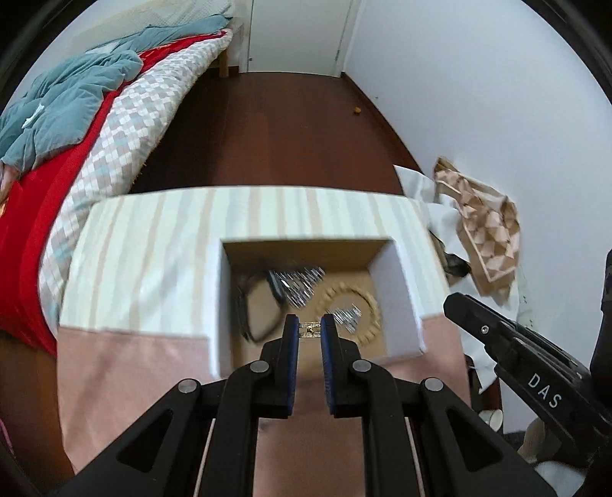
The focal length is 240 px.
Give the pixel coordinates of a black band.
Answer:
(252, 306)

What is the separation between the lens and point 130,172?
13.73 inches

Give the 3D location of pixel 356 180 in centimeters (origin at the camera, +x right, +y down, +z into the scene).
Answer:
(23.0, -37.4, 104.5)

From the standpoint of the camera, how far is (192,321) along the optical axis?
0.231 m

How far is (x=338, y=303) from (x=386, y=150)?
1.257m

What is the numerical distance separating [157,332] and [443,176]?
94.5 cm

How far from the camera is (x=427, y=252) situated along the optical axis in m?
0.330

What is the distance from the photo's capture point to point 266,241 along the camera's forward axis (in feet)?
0.703

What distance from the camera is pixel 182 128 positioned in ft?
3.464

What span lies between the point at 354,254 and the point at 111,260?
32.2 centimetres

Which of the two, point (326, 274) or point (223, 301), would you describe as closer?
point (223, 301)

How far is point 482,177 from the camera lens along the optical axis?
0.680m

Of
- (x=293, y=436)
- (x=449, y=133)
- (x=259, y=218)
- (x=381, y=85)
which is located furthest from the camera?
(x=381, y=85)

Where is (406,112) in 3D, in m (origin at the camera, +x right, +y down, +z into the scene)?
(0.562, -0.836, 1.060)

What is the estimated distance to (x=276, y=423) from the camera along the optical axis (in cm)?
19.7

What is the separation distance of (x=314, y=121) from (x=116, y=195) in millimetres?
1235

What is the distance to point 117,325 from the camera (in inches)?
8.02

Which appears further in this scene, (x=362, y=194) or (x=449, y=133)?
(x=449, y=133)

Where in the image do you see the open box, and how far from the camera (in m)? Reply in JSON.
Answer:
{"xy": [397, 301], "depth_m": 0.230}
